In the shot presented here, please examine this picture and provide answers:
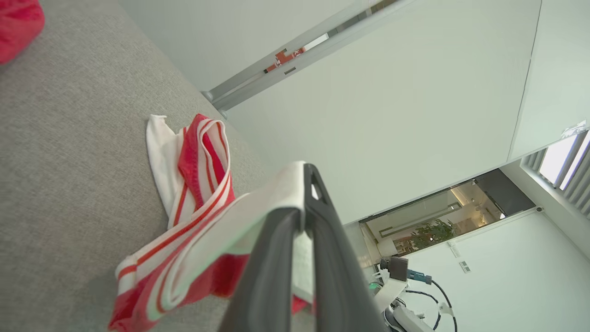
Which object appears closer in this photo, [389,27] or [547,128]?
[389,27]

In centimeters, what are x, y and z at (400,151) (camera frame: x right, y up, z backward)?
(44.2, 3.6, -94.4)

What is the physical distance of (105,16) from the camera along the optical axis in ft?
0.81

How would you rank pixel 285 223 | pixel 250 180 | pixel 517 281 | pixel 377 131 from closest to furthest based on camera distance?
pixel 285 223 < pixel 250 180 < pixel 377 131 < pixel 517 281

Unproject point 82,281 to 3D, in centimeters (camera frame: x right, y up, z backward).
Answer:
(-13.2, -7.6, -13.3)

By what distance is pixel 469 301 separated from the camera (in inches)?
107.69

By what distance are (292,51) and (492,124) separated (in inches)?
34.70

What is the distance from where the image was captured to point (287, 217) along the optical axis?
7.3 cm

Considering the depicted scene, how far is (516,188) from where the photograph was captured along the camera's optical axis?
3.29 metres

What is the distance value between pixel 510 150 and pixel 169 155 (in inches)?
55.52

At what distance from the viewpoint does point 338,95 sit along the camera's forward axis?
0.73m

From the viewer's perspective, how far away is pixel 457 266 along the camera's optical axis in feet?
10.02

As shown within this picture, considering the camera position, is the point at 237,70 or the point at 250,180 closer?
the point at 250,180

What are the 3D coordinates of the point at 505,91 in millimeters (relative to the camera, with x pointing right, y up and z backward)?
(781, 253, -809)

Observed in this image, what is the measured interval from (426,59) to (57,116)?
836 mm

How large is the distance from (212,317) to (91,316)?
102mm

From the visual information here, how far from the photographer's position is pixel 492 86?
2.580ft

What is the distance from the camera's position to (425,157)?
3.261ft

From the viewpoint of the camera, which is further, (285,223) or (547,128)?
(547,128)

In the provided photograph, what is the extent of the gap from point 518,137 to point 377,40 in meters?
0.90

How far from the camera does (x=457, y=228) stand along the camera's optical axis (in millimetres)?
3574

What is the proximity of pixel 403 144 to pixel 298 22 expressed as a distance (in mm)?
619

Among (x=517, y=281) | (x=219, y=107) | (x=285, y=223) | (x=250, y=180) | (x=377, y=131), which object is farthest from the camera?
(x=517, y=281)
